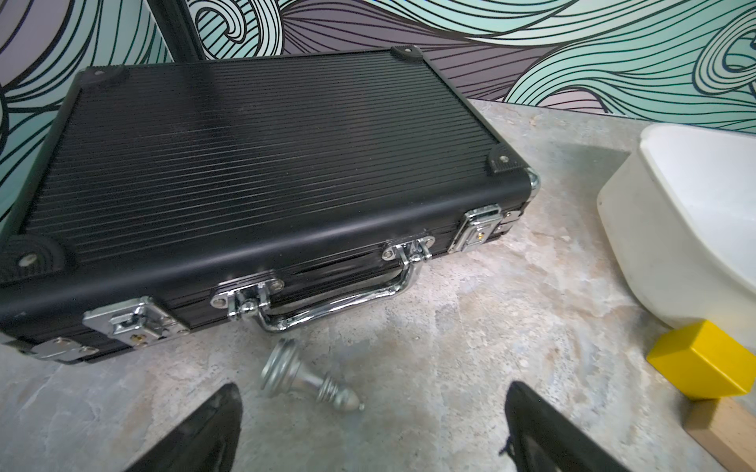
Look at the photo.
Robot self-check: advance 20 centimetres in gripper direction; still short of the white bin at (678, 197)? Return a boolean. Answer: false
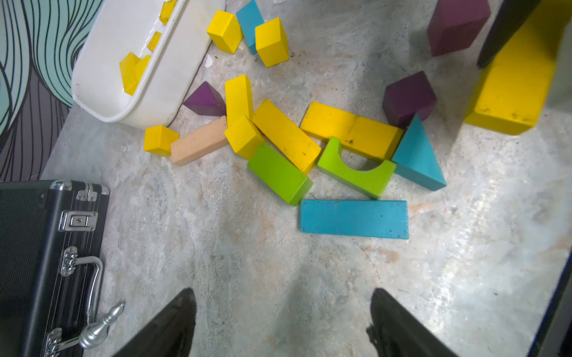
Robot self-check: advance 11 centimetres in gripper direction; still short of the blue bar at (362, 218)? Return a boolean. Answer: false
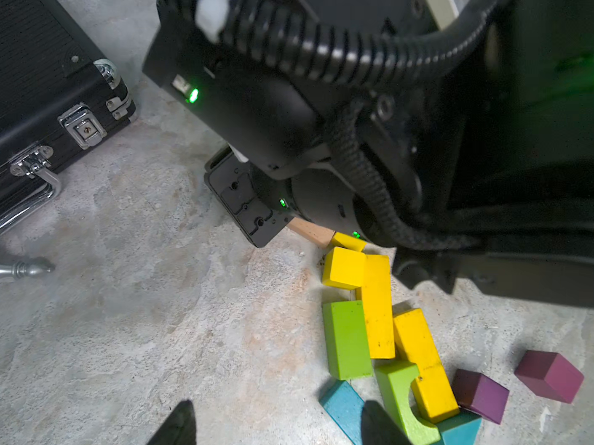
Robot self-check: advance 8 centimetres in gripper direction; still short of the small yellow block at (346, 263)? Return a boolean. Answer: true
